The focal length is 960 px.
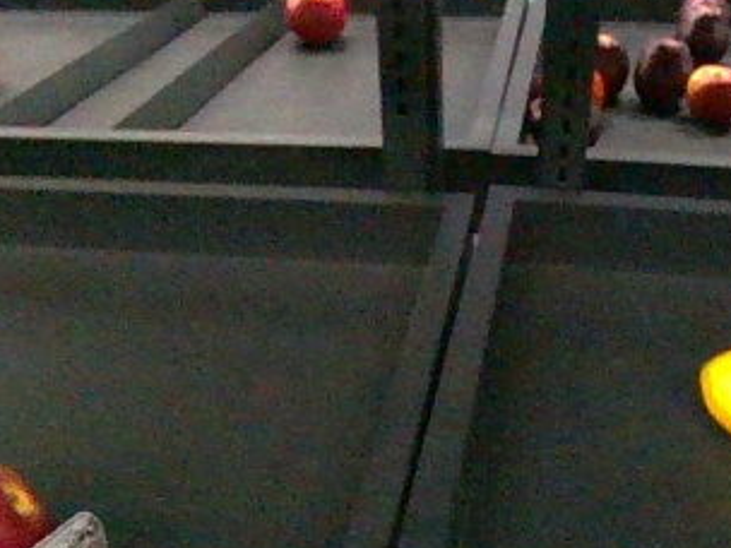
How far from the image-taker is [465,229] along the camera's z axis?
866mm

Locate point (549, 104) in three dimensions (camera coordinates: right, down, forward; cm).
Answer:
(16.9, -15.5, 88.1)

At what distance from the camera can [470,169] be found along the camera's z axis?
0.973m

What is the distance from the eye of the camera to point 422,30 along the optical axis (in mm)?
848

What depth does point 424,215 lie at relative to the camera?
35.82 inches

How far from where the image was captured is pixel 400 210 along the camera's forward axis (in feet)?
2.997

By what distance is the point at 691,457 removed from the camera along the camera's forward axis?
68.6cm

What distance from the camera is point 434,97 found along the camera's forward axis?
878 mm

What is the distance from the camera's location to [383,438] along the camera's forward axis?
2.000 feet

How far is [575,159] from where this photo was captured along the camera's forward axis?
898 mm
